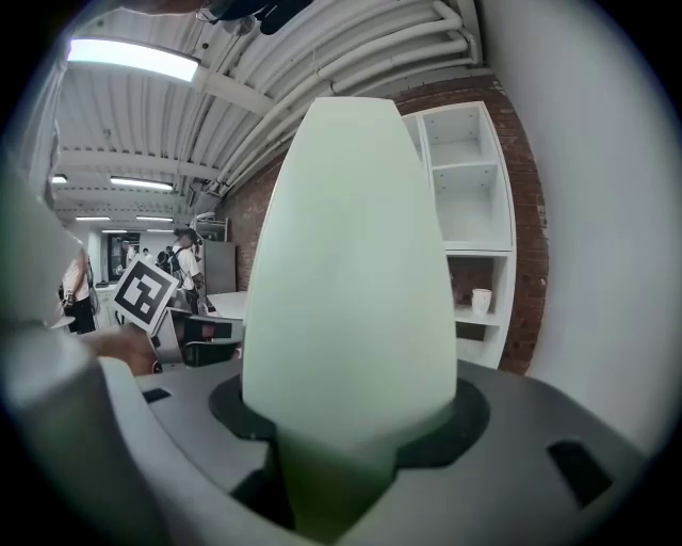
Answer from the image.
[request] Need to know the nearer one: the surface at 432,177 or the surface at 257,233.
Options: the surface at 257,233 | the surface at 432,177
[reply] the surface at 432,177
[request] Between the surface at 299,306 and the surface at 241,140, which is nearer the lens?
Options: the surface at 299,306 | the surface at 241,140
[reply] the surface at 299,306
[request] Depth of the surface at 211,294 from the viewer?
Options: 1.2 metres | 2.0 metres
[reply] 2.0 metres
